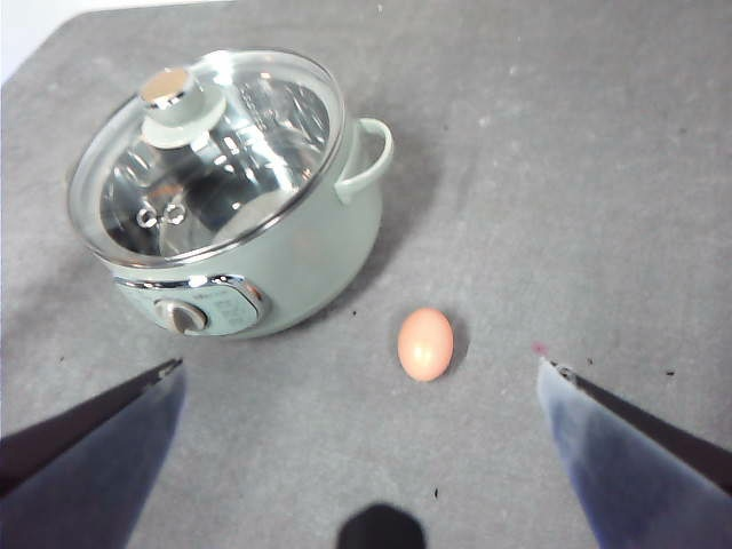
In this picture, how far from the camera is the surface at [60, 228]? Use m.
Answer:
0.615 m
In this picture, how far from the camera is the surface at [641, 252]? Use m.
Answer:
0.419 m
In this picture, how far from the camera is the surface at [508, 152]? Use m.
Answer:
0.512 m
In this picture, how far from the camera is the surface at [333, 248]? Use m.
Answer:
0.405 m
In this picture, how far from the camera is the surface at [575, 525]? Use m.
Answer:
0.330 m
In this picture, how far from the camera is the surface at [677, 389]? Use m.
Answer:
0.358 m
